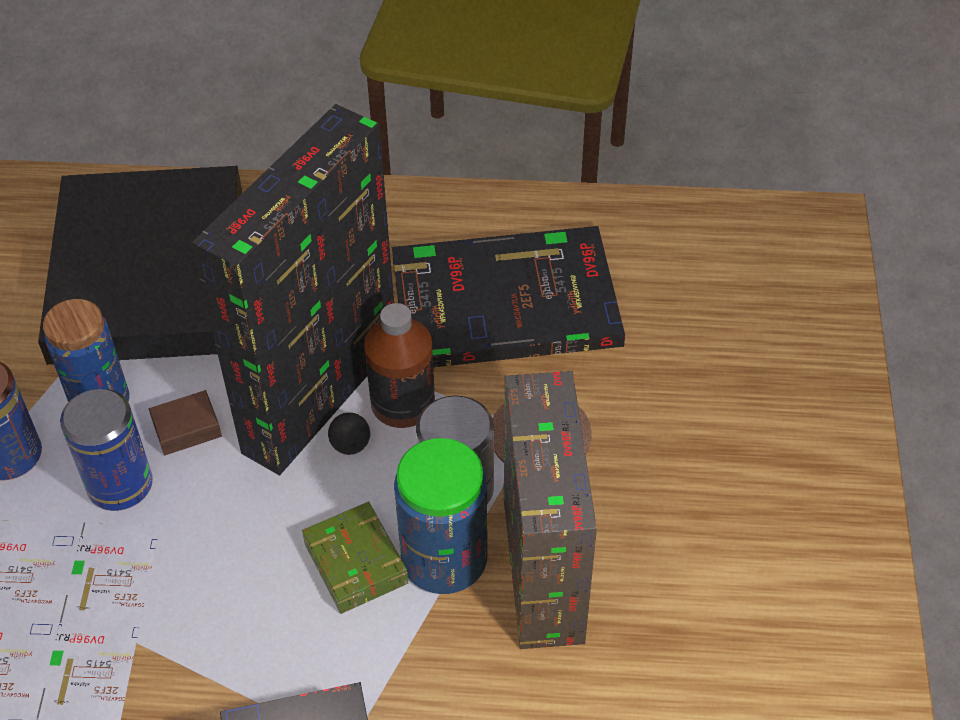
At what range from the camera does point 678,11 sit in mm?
3314

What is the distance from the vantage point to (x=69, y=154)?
3051 millimetres

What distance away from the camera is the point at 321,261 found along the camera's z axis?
138.0 centimetres

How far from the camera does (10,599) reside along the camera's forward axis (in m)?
1.420

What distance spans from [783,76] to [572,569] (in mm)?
2135

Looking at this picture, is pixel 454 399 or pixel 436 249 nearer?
pixel 454 399

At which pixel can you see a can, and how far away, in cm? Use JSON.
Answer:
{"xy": [107, 449], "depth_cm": 139.7}

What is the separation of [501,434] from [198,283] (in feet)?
1.219

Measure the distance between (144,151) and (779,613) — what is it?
79.72 inches

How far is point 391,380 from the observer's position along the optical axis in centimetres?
147.7

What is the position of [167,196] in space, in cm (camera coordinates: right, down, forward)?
(-35.4, -18.5, 169.2)

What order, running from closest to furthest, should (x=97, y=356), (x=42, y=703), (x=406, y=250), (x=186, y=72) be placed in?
(x=42, y=703)
(x=97, y=356)
(x=406, y=250)
(x=186, y=72)

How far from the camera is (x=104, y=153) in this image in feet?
10.012

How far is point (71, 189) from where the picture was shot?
1.700m

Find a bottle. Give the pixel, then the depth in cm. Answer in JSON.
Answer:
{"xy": [399, 367], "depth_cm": 146.2}

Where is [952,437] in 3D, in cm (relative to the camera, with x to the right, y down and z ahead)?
(82.2, 13.5, 259.8)

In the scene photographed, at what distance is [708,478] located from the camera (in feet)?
4.918

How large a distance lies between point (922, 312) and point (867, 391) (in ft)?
4.213

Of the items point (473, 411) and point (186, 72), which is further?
point (186, 72)
